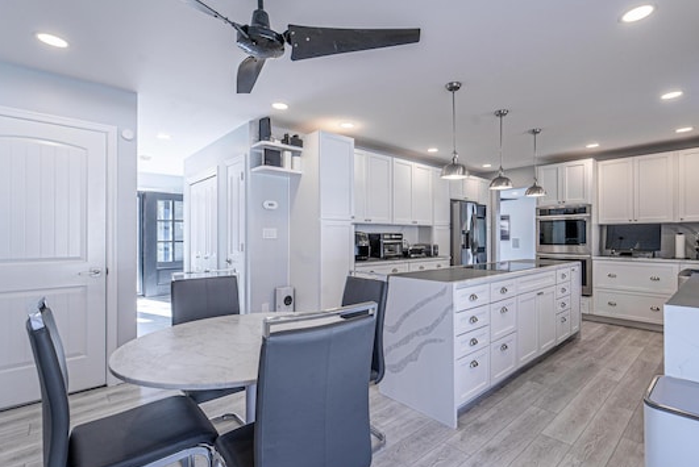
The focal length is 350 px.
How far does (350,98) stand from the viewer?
3.24 meters

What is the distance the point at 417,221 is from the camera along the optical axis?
508 cm

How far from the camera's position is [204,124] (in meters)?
4.12

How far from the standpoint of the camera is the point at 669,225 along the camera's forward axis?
15.0 ft

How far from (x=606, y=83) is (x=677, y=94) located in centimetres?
81

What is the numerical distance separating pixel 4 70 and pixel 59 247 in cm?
135

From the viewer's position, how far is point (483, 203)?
624 cm

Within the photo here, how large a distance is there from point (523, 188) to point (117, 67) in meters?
5.85

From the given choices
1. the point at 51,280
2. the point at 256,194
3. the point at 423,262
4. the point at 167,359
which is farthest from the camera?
the point at 423,262

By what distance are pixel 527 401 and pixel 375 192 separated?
2.86 metres

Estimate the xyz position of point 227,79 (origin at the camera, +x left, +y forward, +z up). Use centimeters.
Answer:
(97, 294, 124)

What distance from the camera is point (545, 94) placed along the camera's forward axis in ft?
9.93

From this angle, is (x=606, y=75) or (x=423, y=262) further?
(x=423, y=262)

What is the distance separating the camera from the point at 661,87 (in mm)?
2816

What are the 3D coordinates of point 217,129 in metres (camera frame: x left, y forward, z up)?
(1.53, 4.32, 1.23)

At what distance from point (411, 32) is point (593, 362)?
3.43m

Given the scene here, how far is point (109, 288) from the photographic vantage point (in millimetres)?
3137

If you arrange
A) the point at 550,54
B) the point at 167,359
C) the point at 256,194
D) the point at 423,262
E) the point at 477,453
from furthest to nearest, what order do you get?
1. the point at 423,262
2. the point at 256,194
3. the point at 550,54
4. the point at 477,453
5. the point at 167,359

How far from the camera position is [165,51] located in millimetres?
2542

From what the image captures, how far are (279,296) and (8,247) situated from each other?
2.22 meters

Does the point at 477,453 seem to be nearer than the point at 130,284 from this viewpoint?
Yes

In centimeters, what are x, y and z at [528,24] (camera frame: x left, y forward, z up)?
(-108, 205, 125)
